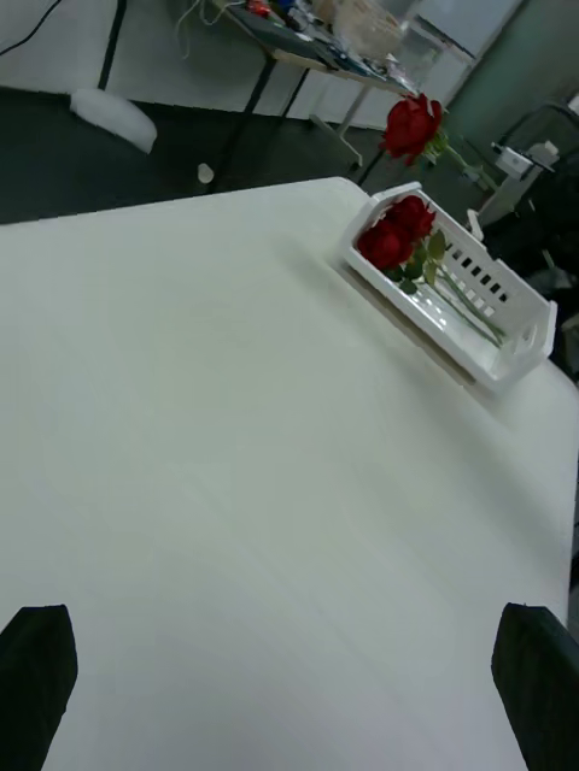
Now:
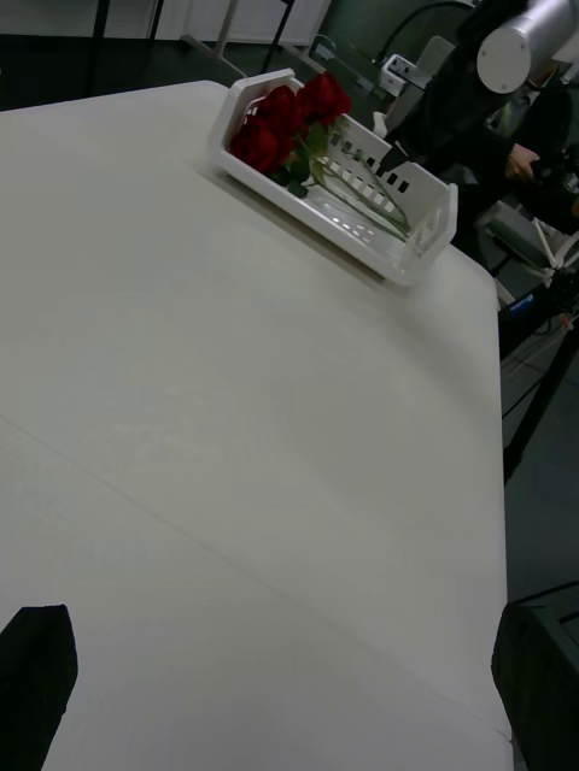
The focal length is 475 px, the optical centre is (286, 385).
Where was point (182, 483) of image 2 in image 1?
[289, 538]
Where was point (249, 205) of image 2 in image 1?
[364, 295]
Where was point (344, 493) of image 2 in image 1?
[419, 576]
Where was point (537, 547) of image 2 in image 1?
out of view
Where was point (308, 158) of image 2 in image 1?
[423, 260]
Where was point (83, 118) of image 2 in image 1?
[242, 206]
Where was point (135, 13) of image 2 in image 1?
[274, 95]
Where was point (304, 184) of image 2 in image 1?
[414, 282]
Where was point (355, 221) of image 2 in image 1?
[455, 321]
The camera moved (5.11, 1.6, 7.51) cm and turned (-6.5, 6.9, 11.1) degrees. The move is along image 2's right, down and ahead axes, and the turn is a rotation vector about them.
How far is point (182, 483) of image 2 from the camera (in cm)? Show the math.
Match in image 1: (289, 538)
Lens distortion: small
Corrected for the turn = (289, 538) rotated by (6.5, -6.9, -11.1) degrees = (256, 483)
Disparity in x = 256 - 182 = 74 px
Pixels from centre = 256 - 286 = -30 px
Depth = (focal length · move right - pixels from centre · move ahead) / disparity = (475 · 5.11 - (-30) · 7.51) / 74 = (2427.25 - (-225.3)) / 74 = 2652.55 / 74 = 35.8 cm
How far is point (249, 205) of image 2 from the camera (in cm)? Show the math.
Match in image 1: (364, 295)
Lens distortion: small
Corrected for the turn = (364, 295) rotated by (6.5, -6.9, -11.1) degrees = (284, 231)
Disparity in x = 284 - 249 = 35 px
Pixels from centre = 284 - 286 = -2 px
Depth = (focal length · move right - pixels from centre · move ahead) / disparity = (475 · 5.11 - (-2) · 7.51) / 35 = (2427.25 - (-15.02)) / 35 = 2442.27 / 35 = 69.8 cm
